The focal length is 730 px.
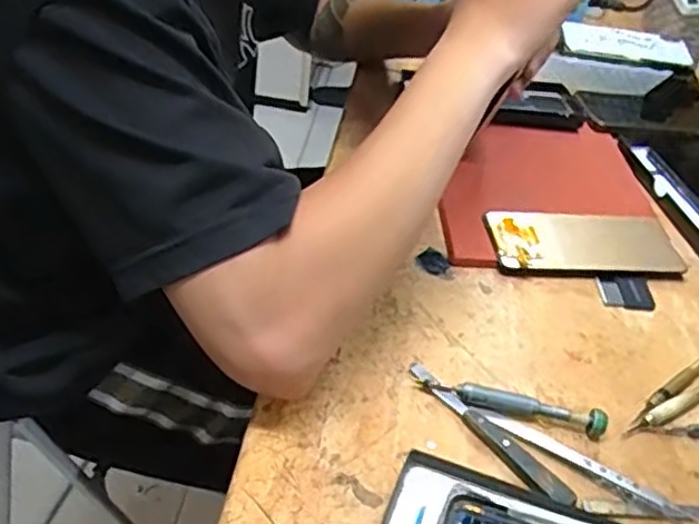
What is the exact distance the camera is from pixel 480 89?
49.9 centimetres

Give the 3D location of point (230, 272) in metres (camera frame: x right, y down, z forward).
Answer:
(-0.066, 0.006, 0.405)

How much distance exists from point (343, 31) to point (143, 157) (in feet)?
1.439

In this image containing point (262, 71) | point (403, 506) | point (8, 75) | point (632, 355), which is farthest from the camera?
point (262, 71)

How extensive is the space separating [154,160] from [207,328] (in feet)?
0.328

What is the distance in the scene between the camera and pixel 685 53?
836 millimetres

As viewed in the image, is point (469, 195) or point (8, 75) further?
point (469, 195)

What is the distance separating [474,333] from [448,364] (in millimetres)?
40

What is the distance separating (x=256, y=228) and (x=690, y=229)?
0.420 metres

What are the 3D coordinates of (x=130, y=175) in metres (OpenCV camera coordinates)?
(-0.129, -0.051, 0.430)

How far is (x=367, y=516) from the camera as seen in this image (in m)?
0.412

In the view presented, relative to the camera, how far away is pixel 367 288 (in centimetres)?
43.6

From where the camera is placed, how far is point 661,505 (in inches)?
17.09

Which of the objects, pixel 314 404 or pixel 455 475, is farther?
pixel 314 404

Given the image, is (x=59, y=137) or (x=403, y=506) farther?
(x=59, y=137)

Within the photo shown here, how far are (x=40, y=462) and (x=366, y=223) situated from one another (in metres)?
0.776

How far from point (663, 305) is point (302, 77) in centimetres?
155.3

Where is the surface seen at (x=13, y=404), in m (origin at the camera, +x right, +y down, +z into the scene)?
(-0.294, 0.125, 0.620)

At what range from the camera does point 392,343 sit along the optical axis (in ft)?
1.702

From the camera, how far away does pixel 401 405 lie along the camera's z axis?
477 mm

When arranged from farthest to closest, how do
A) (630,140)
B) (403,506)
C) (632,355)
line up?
(630,140), (632,355), (403,506)

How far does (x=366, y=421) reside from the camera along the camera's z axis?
465mm

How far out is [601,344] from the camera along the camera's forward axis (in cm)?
54.1
